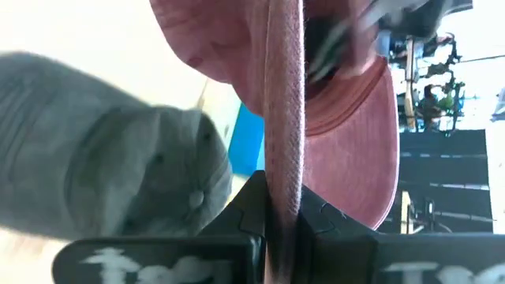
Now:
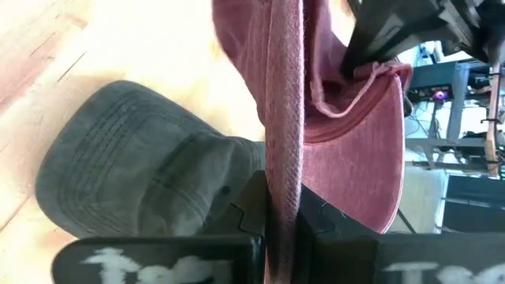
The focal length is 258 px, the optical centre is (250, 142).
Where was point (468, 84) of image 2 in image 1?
[390, 49]
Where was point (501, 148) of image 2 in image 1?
[416, 104]
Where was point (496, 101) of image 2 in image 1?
[411, 63]
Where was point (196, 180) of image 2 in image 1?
[122, 149]
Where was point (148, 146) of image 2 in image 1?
[64, 119]
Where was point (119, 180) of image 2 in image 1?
[34, 157]
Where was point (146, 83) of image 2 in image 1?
[53, 54]
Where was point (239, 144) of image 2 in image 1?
[167, 112]
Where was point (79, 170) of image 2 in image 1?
out of view
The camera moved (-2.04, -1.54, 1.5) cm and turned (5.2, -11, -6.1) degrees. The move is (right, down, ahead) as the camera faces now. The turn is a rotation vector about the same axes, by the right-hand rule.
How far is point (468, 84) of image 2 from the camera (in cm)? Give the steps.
Same point in image 1: (390, 49)
Lens distortion: small
Corrected for the turn = (390, 49) rotated by (-5.2, 11, 6.1) degrees = (467, 83)
Disparity in x = 467 − 468 = -1 px, too small to triangulate
Depth by eye ≈ 311.4 cm
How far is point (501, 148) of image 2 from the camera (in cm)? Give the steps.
Same point in image 1: (416, 104)
Lens distortion: small
Corrected for the turn = (416, 104) rotated by (-5.2, 11, 6.1) degrees = (498, 147)
Disparity in x = 498 − 501 = -3 px, too small to triangulate
Depth by eye ≈ 277.4 cm
